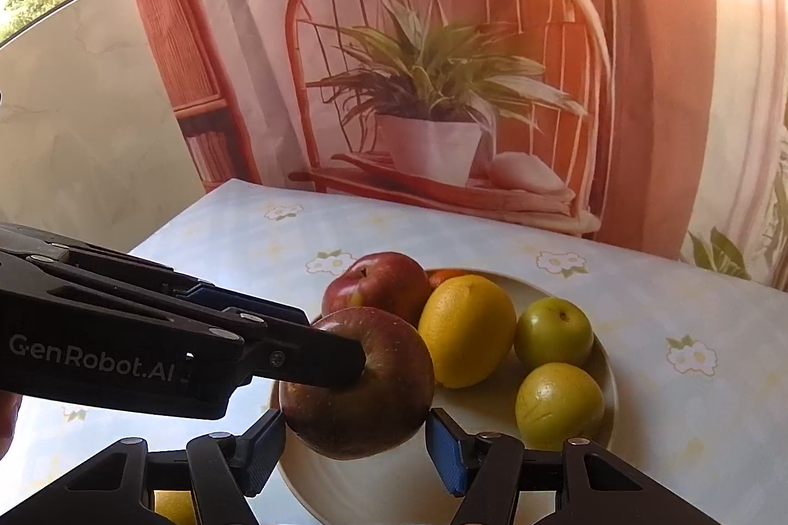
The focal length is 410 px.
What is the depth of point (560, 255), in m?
0.319
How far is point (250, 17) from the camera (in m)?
0.440
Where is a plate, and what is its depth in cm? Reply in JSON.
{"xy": [394, 488], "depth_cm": 20.1}
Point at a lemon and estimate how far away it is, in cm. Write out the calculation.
Location: (466, 329)
Endpoints: (451, 278), (487, 377)
Size in the image = √((487 − 451)² + (377 − 278)²) = 105 px
Actual size ≈ 5.7 cm
Depth = focal length × actual size ÷ size in the image = 410 × 5.7 ÷ 105 = 22.3 cm
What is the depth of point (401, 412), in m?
0.130
